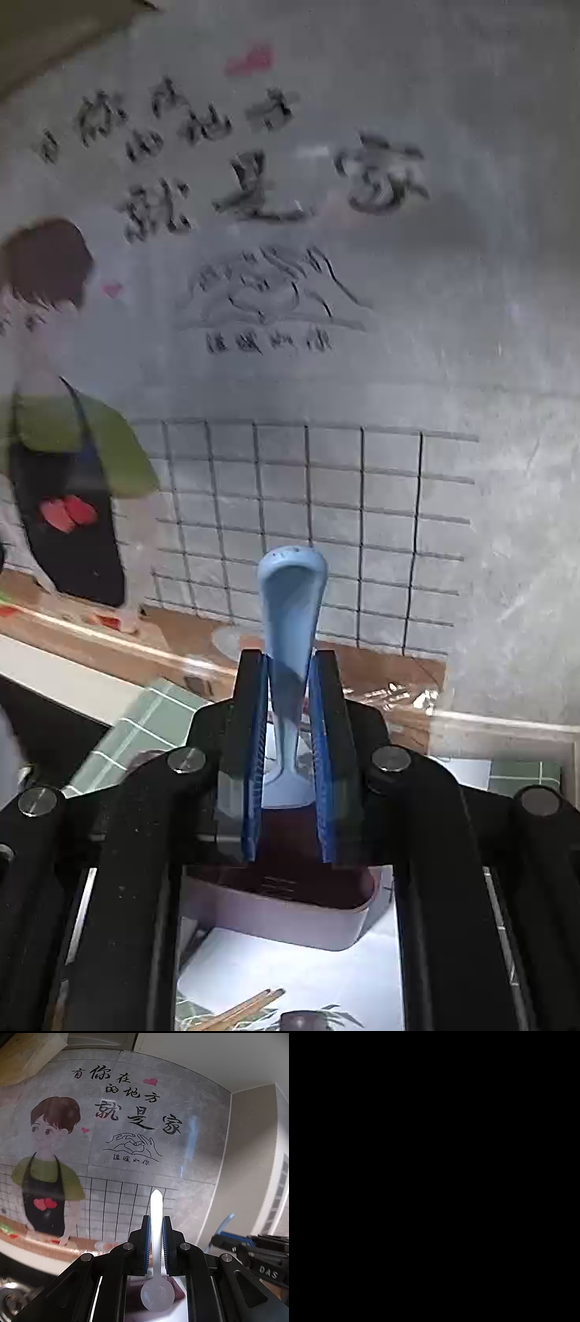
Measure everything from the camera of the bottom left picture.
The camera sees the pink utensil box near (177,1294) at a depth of 234 millimetres.
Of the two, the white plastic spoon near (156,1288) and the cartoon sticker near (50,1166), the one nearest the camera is the white plastic spoon.
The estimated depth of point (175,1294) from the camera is 235 millimetres.
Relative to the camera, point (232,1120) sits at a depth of 365 millimetres.
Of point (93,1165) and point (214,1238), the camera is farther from point (93,1165).
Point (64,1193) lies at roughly 327 millimetres from the camera.
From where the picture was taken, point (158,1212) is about 112 millimetres away.
